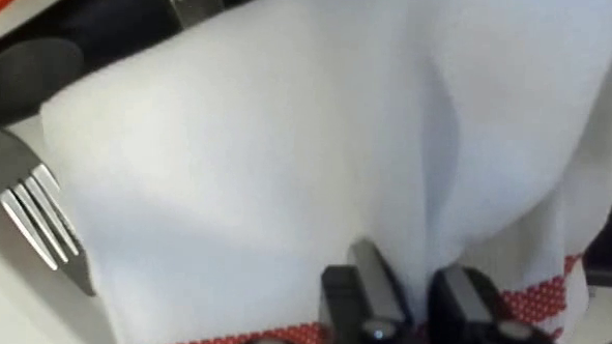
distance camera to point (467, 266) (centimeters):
16.1
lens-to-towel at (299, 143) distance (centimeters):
16.6
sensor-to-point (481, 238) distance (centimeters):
16.0
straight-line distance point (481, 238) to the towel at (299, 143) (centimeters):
4.3
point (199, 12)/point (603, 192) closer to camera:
point (603, 192)
